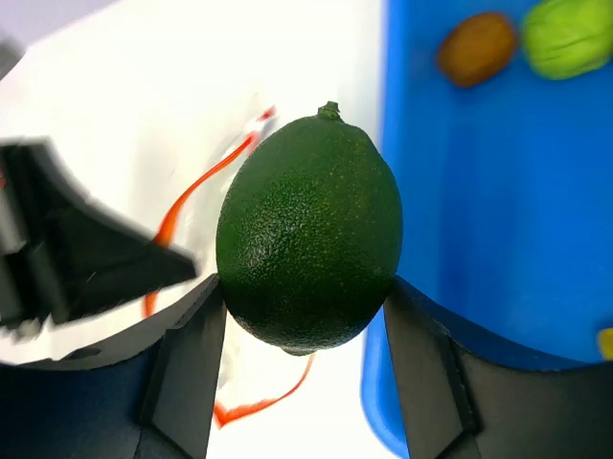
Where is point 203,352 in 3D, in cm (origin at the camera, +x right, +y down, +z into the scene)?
(-3.2, 3.5, 11.0)

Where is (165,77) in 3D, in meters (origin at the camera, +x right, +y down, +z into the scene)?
(-0.211, -0.226, 0.540)

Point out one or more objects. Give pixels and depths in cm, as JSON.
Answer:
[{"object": "dark green lime", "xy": [307, 249], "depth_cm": 10.7}, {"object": "brown fruit", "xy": [475, 48], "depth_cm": 32.7}]

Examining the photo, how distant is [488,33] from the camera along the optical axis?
32.4 centimetres

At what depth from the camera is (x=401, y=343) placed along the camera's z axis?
0.119 metres

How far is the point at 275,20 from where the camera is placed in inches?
18.61

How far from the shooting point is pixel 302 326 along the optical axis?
0.116 metres

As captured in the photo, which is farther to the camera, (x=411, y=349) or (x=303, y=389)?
(x=303, y=389)

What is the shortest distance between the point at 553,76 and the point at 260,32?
342 mm

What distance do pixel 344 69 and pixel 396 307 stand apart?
37.0 cm

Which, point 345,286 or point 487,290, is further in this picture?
point 487,290

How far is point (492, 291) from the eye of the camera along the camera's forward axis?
34.8 cm

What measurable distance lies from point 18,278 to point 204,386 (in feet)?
0.452

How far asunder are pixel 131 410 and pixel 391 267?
8.5 centimetres

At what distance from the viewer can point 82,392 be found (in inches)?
2.07

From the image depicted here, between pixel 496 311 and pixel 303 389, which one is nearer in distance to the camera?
pixel 496 311

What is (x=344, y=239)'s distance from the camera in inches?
4.27

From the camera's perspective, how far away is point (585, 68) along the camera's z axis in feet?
0.990
